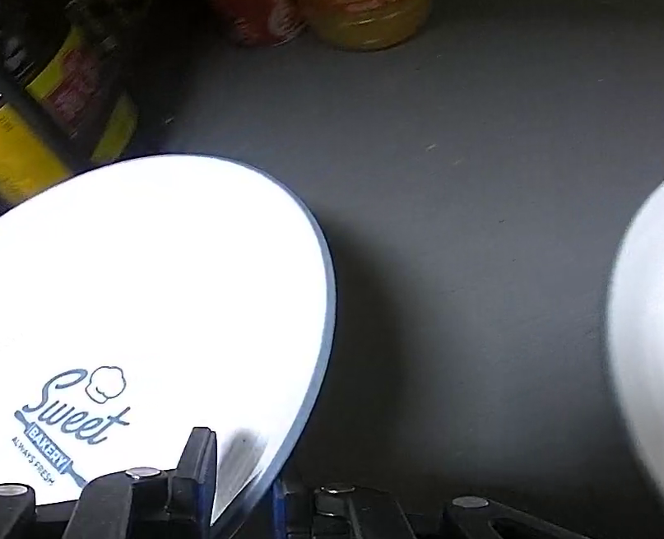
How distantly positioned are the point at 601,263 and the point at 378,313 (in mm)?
100

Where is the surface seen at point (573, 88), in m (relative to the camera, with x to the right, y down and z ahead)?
(0.128, -0.094, 0.292)

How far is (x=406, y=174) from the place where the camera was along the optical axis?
0.958ft

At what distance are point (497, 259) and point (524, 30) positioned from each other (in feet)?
0.504

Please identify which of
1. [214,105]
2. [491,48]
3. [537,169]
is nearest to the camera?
[537,169]

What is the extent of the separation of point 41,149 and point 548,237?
0.807 ft

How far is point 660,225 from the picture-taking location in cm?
21.1

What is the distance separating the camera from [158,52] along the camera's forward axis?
35.5 centimetres

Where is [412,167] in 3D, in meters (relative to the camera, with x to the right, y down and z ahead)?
(0.040, -0.050, 0.293)

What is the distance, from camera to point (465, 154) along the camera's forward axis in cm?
28.8

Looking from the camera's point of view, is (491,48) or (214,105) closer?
(491,48)

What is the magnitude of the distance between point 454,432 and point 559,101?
0.578 ft

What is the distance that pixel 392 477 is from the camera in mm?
221

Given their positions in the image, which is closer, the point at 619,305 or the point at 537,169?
the point at 619,305

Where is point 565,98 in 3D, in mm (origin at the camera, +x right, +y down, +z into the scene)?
(122, -88, 290)

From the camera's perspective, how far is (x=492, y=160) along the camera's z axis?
282 mm

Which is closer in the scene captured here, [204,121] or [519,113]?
[519,113]

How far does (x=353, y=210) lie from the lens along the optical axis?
28.9 centimetres

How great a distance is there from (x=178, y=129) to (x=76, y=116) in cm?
8.3

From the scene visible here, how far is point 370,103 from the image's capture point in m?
0.323

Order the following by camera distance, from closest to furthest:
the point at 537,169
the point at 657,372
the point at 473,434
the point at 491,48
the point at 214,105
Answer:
the point at 657,372, the point at 473,434, the point at 537,169, the point at 491,48, the point at 214,105

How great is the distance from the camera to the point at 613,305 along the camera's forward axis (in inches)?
7.75

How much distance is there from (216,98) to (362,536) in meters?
0.325
